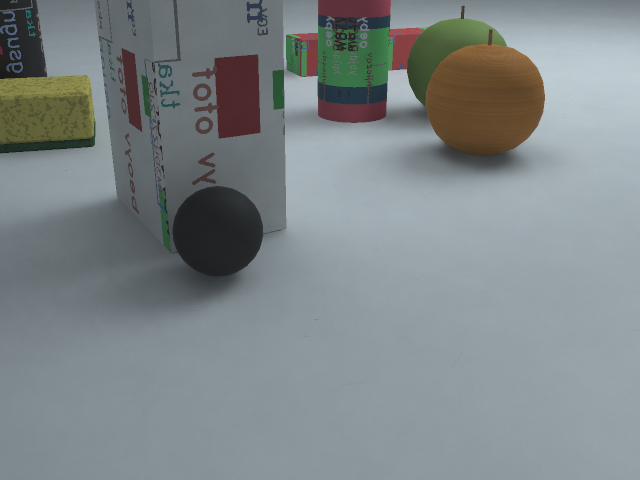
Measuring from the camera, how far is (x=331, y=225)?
37.5 cm

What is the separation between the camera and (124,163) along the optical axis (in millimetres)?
383

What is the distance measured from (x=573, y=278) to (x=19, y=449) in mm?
234

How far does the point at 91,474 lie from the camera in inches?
7.98

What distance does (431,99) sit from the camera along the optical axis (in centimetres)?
47.7

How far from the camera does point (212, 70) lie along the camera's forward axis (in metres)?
0.32

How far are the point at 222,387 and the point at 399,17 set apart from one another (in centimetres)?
115.1

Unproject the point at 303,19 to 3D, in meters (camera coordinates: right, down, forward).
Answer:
(-0.029, -0.387, 1.250)

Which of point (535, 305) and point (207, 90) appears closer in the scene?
point (535, 305)

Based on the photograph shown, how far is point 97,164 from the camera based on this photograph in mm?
471

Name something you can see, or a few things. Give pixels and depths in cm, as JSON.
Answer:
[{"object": "ball", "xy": [217, 231], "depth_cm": 29.6}]

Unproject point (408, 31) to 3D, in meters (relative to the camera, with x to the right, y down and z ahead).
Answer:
(0.100, -0.236, 0.805)

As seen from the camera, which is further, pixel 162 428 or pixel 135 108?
pixel 135 108

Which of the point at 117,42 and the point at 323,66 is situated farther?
the point at 323,66

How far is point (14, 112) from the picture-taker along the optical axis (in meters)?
0.48

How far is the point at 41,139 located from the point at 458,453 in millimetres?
393

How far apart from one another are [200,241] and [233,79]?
3.15 inches

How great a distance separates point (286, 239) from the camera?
35.8 cm
